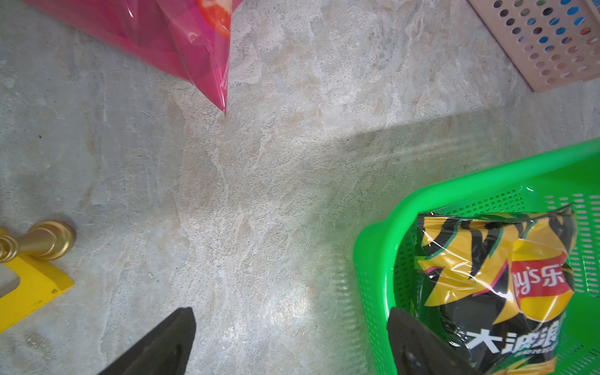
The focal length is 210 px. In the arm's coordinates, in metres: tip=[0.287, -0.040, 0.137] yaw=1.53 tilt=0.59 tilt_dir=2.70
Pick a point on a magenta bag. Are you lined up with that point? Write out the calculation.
Magenta bag: at (176, 33)
Going straight down, the gripper lands at: (262, 255)
Gap right in the picture ≈ -0.063 m
Gap up in the picture ≈ 0.147 m
Picture right, in the arm's axes = (cos(yaw), sin(yaw)) = (cos(1.53), sin(1.53)) = (0.041, 0.999)
Picture up, in the arm's axes = (-sin(yaw), cos(yaw)) = (-0.999, 0.041)
Move = gap right × picture right + gap up × picture up = -0.063 × (0.041, 0.999) + 0.147 × (-0.999, 0.041) = (-0.149, -0.057) m
New position = tip + move = (0.287, -0.040) + (-0.149, -0.057) = (0.138, -0.097) m
Distance to move = √((-0.149)² + (-0.057)²) = 0.160 m
Lined up (within 0.02 m)? 0.160 ≥ 0.02, so no
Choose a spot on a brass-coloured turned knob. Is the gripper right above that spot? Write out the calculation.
Brass-coloured turned knob: at (48, 238)
Going straight down, the gripper lands at: (262, 255)
Gap right in the picture ≈ -0.166 m
Gap up in the picture ≈ 0.024 m
Picture right, in the arm's axes = (cos(yaw), sin(yaw)) = (cos(1.53), sin(1.53)) = (0.041, 0.999)
Picture up, in the arm's axes = (-sin(yaw), cos(yaw)) = (-0.999, 0.041)
Move = gap right × picture right + gap up × picture up = -0.166 × (0.041, 0.999) + 0.024 × (-0.999, 0.041) = (-0.031, -0.165) m
New position = tip + move = (0.287, -0.040) + (-0.031, -0.165) = (0.256, -0.205) m
Distance to move = √((-0.031)² + (-0.165)²) = 0.168 m
Lined up (within 0.02 m)? 0.168 ≥ 0.02, so no
